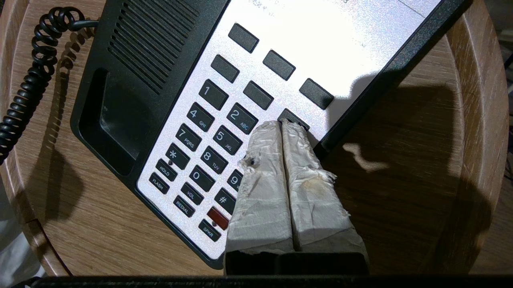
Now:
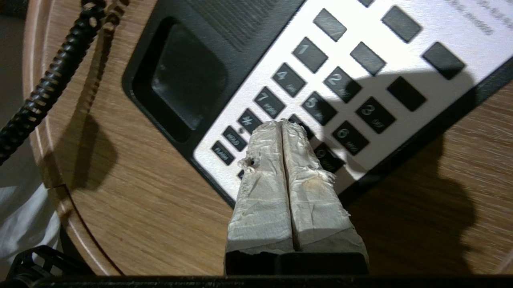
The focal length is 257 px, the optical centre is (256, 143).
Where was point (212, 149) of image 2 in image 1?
[150, 180]
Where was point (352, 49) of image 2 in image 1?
[244, 88]
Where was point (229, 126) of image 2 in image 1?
[160, 159]
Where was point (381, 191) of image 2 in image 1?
hidden
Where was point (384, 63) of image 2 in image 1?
[272, 98]
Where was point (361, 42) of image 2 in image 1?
[251, 81]
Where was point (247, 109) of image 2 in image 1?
[172, 144]
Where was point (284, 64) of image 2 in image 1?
[194, 103]
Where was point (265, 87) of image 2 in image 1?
[183, 124]
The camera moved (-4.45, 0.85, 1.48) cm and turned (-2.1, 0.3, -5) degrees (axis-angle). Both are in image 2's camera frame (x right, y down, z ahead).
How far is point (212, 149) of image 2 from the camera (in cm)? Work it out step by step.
Match in image 1: (150, 180)
Lens distortion: small
Without the rotation = (150, 180) rotated by (2.1, -0.3, 5) degrees = (146, 161)
Disparity in x = 146 - 212 = -66 px
Pixels from centre = 146 - 256 = -110 px
Depth = (focal length * move right - pixels from centre * move ahead) / disparity = (257 * (-4.45) - (-110) * 1.48) / (-66) = (-1143.65 - (-162.8)) / (-66) = -980.85 / (-66) = 14.9 cm
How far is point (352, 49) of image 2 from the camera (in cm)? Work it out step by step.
Match in image 1: (244, 88)
Lens distortion: small
Without the rotation = (244, 88) rotated by (2.1, -0.3, 5) degrees = (248, 77)
Disparity in x = 248 - 352 = -104 px
Pixels from centre = 248 - 256 = -8 px
Depth = (focal length * move right - pixels from centre * move ahead) / disparity = (257 * (-4.45) - (-8) * 1.48) / (-104) = (-1143.65 - (-11.84)) / (-104) = -1131.81 / (-104) = 10.9 cm
